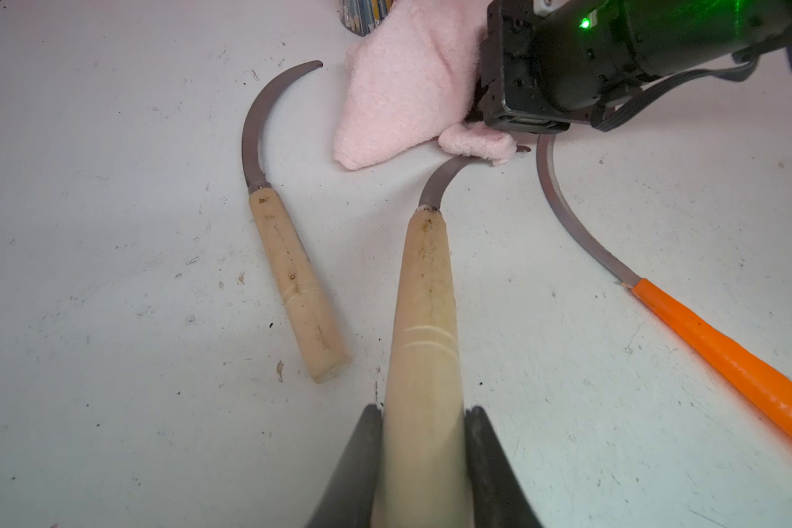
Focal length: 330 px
### If the fuzzy pink rag is going to bump into the orange-handled sickle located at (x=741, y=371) by moving sideways, it has to move which way in the picture, left or right?
(1) left
(2) right
2

### Suppose a hand passes sideways just in front of the lens, blocking the pale wooden handle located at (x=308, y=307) earlier than the orange-handled sickle. From which side, right or left, did it enter?
(1) right
(2) left
2

### In image coordinates where y increases downward, which object has the smaller y value: the pale wooden handle or the fuzzy pink rag?
(1) the fuzzy pink rag
(2) the pale wooden handle
1

